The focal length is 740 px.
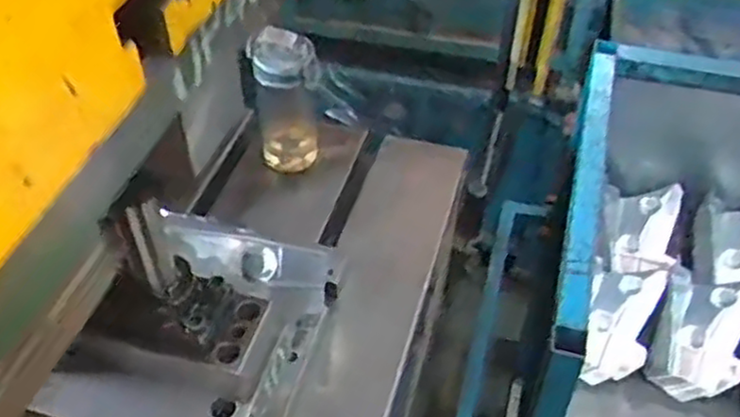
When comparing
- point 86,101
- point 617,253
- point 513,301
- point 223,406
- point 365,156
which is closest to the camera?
point 86,101

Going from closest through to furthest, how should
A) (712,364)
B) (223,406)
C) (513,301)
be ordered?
1. (223,406)
2. (712,364)
3. (513,301)

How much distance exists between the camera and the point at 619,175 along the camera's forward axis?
1448mm

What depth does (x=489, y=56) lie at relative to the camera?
71.77 inches

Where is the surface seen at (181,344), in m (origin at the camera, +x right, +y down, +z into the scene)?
(-0.139, 0.100, 0.534)

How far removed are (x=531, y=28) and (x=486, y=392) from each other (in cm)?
125.7

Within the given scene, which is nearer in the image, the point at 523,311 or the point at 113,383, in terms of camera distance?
the point at 113,383

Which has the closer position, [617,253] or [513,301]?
[617,253]

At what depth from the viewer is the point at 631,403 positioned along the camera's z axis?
1.199 m

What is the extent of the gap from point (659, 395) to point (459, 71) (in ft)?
3.261

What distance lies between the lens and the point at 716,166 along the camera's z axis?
4.544ft

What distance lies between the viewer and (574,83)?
1.795m

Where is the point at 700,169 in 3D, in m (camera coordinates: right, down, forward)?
(0.626, -0.074, 1.425)

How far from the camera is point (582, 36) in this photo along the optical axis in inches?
79.18

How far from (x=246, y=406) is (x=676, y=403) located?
879 millimetres

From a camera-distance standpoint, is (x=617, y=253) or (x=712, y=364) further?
(x=617, y=253)

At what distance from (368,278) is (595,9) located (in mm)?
1382

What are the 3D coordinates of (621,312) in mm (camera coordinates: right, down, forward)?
(410, 170, 1219)

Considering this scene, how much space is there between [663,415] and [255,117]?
0.801m

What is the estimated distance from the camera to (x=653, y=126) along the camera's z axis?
1371 millimetres

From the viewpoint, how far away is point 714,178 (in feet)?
4.556

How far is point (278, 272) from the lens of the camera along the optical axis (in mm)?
732

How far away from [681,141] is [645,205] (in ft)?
0.498
